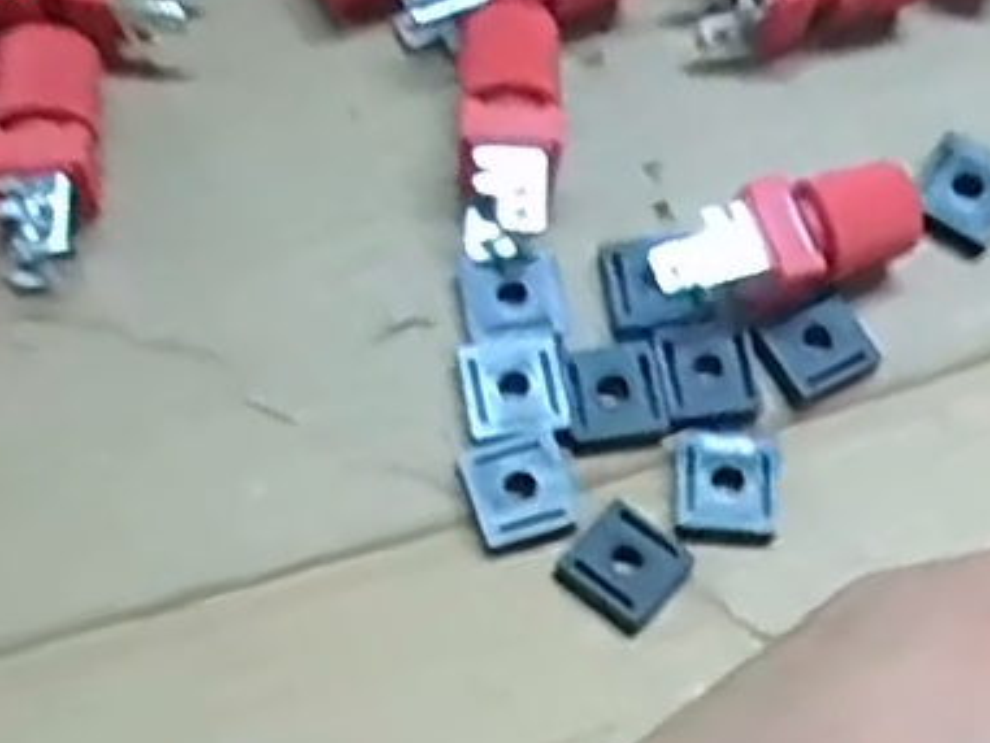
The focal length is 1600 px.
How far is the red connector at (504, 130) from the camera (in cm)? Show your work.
Opposite edges: (503, 0), (507, 255)
Real size ≈ 3.5 cm
Size in pixels = √((507 − 503)² + (255 − 0)²) = 255 px
Depth = focal length × real size / size in pixels = 1600 × 3.5 / 255 = 22.0 cm
